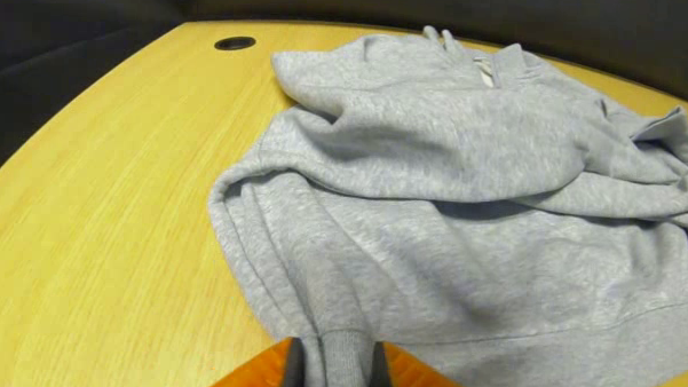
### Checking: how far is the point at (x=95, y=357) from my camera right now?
4.9 in

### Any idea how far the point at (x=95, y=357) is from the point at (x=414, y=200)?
7.4 in

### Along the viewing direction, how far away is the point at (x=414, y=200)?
7.7 in

